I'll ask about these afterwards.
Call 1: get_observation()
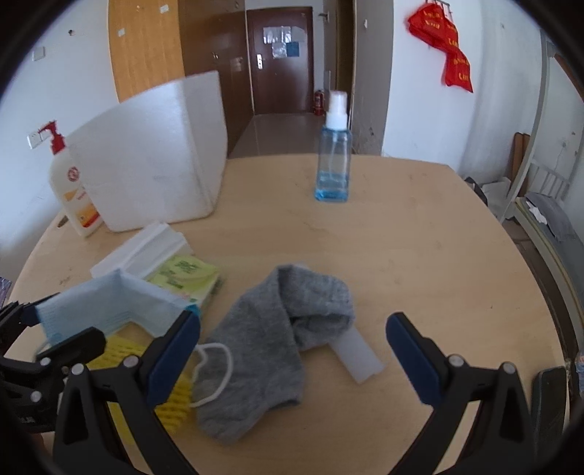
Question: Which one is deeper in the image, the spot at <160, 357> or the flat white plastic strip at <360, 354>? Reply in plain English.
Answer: The flat white plastic strip at <360, 354>, it's more distant.

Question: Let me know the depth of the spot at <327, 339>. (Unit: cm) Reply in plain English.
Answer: 14.0 centimeters, roughly.

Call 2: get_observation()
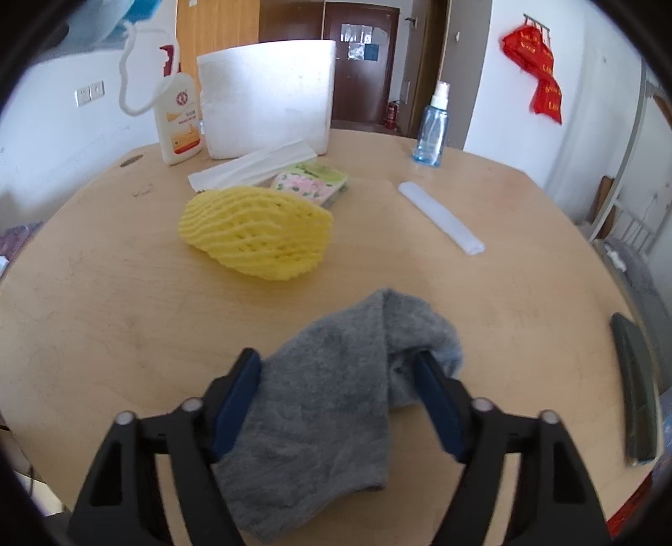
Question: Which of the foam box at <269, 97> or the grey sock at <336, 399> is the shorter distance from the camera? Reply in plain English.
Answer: The grey sock is in front.

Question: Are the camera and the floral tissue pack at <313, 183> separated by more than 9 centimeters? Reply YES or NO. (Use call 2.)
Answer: YES

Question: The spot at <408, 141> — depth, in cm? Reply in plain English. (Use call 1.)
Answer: Maybe 124.5 centimeters.

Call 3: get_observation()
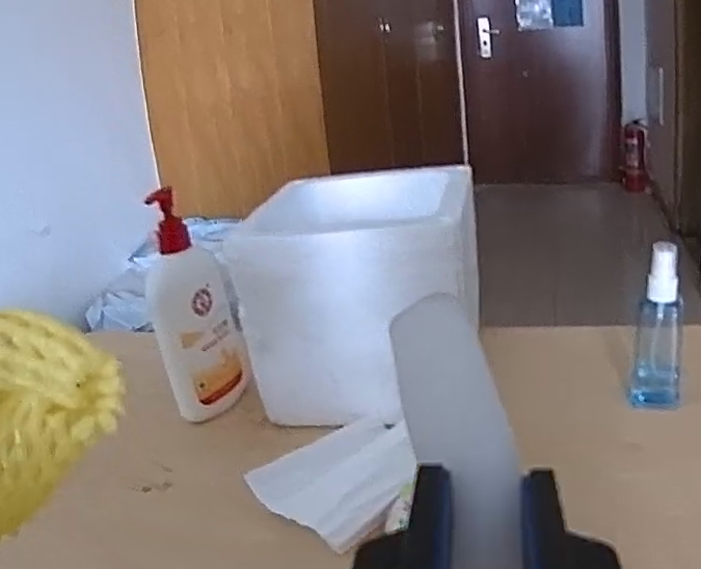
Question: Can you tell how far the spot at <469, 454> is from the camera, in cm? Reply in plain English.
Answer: Around 12.8 centimeters.

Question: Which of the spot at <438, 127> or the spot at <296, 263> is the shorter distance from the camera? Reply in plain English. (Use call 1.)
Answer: The spot at <296, 263> sits closer.

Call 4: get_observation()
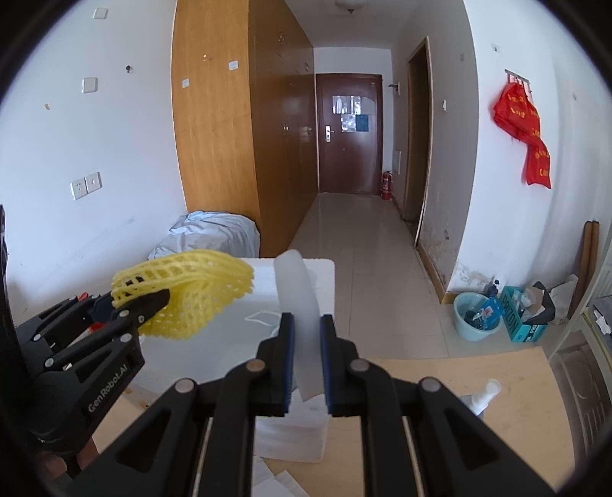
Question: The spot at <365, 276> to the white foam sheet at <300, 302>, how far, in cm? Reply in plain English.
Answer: Roughly 169.3 centimeters in a straight line.

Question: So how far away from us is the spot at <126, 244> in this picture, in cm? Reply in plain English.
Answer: Maybe 100.8 centimeters.

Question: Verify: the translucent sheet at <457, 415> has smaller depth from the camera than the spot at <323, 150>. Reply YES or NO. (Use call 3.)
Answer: YES

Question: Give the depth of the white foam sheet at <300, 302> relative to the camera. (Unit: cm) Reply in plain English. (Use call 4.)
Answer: Maybe 13.6 centimeters.

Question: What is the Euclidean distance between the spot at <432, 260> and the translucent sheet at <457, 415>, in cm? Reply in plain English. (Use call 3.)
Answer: Roughly 29.5 centimeters in a straight line.

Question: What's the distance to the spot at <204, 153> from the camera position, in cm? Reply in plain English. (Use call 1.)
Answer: Depth: 21.8 centimeters.

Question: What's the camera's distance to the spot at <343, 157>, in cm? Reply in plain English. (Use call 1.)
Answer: Roughly 22.1 centimeters from the viewpoint.

